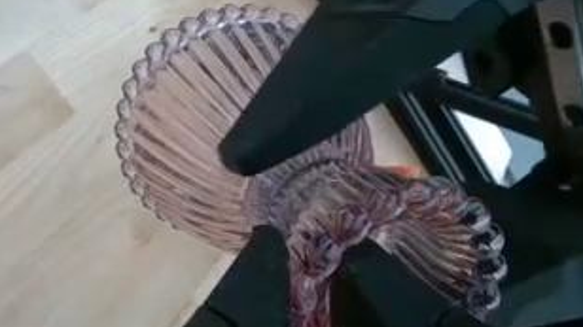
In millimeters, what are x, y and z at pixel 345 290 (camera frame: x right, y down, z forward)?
(7, 17, 86)

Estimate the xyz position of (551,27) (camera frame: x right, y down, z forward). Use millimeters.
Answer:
(58, -31, 140)

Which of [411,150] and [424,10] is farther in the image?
[411,150]

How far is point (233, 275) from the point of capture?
0.282 ft

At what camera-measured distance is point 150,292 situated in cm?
38.4

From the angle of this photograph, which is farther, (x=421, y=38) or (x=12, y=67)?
(x=12, y=67)

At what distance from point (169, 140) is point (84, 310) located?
255 mm

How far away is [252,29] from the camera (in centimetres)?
12.9

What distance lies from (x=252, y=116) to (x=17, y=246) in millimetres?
271

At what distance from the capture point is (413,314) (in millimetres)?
74

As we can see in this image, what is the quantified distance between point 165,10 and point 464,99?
0.30 metres

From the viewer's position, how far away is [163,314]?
388 mm

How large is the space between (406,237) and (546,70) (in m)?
0.06

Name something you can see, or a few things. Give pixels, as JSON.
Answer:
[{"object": "pinkish ribbed glass holder", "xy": [226, 121]}]

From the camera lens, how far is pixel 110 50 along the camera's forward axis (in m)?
0.40

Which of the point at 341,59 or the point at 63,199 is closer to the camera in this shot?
the point at 341,59

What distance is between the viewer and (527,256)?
0.443ft

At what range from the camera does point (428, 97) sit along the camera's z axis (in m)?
0.61
